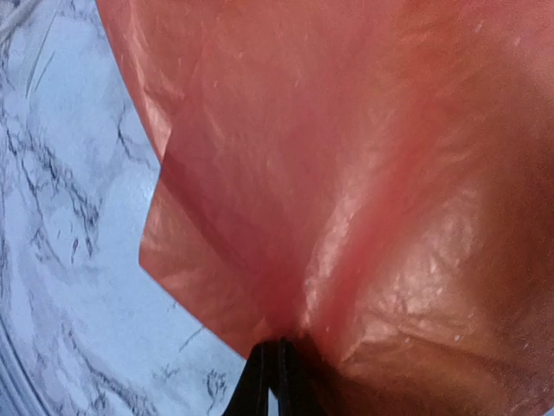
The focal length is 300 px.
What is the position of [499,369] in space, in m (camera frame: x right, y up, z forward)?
(0.071, -0.051, 0.064)

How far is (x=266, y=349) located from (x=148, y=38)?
13.4 cm

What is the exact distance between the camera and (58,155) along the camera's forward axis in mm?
129

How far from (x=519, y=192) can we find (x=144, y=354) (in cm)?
15.0

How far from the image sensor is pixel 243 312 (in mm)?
96

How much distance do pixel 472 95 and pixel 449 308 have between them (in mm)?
67

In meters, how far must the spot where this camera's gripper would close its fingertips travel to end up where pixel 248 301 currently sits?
0.022

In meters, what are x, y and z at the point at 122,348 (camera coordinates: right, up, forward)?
(-0.065, -0.063, 0.110)

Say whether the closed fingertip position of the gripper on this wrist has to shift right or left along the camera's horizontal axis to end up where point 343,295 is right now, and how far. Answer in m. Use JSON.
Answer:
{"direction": "right", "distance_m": 0.021}

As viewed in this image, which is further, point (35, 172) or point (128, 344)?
point (35, 172)

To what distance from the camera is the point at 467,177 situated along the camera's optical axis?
0.248ft

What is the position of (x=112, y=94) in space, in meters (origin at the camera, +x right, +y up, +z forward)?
(-0.076, 0.053, 0.124)

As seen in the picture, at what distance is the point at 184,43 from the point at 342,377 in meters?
0.137

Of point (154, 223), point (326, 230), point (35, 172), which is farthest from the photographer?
point (35, 172)

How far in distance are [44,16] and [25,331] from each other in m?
0.229

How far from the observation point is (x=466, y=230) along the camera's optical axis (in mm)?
74

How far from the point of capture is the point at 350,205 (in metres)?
0.089

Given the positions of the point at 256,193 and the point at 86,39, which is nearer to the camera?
the point at 256,193

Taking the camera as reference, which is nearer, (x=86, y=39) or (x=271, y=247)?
(x=271, y=247)

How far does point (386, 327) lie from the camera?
8.0 centimetres

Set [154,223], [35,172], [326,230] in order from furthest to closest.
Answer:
1. [35,172]
2. [154,223]
3. [326,230]

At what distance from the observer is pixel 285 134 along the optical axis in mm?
95

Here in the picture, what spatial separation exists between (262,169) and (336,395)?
0.079 metres

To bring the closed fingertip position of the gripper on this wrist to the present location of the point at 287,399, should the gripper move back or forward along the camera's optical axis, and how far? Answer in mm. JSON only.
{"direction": "back", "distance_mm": 31}

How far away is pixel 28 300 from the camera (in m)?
0.128

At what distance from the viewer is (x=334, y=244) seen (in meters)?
0.089

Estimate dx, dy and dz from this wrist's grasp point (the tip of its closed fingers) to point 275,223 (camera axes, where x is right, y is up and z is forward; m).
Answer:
(0.001, 0.046, 0.001)
